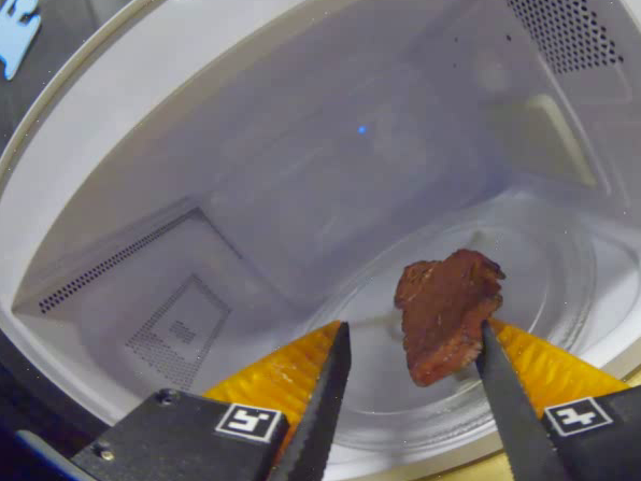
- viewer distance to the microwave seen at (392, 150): 31.6 centimeters.
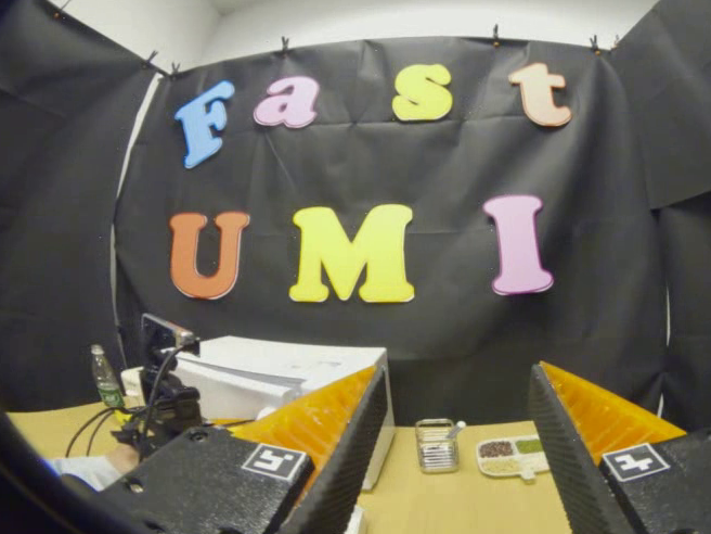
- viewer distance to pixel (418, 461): 59.8 centimeters.
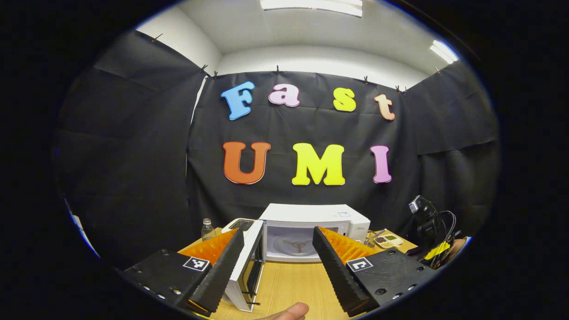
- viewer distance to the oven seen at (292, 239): 62.2 centimeters.
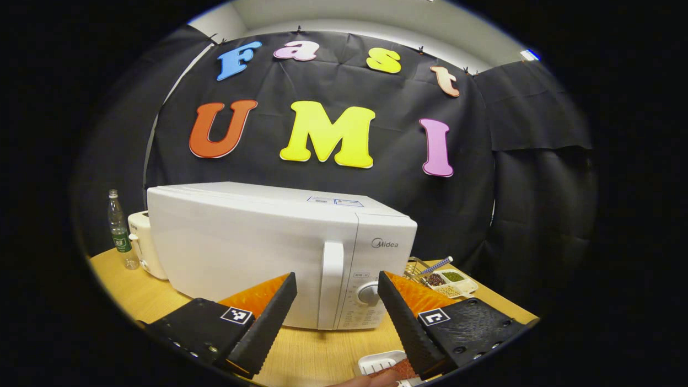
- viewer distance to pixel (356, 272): 18.8 centimeters.
